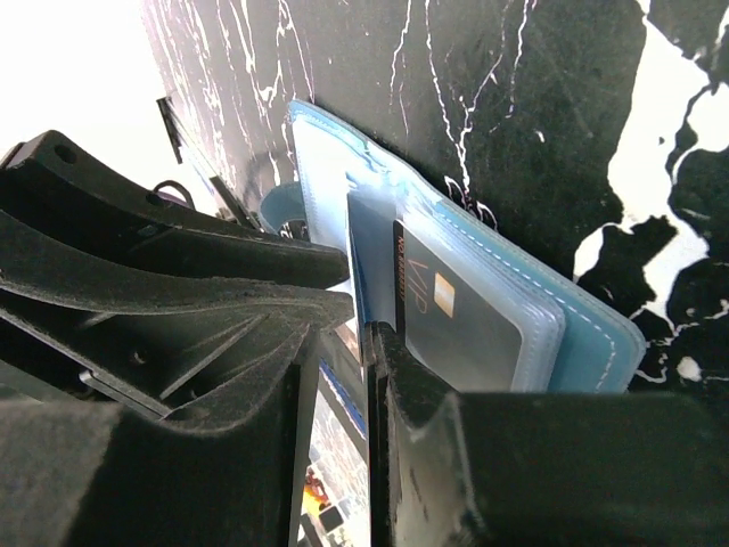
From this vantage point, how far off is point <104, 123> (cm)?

Roughly 56.5 cm from the viewpoint.

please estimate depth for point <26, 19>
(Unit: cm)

That's 47.0 cm.

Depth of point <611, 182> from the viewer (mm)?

Close to 79 mm.

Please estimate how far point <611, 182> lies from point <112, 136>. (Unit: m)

0.648 m or so.

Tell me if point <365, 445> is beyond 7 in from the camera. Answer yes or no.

yes

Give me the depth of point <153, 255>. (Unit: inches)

6.7 in from the camera.

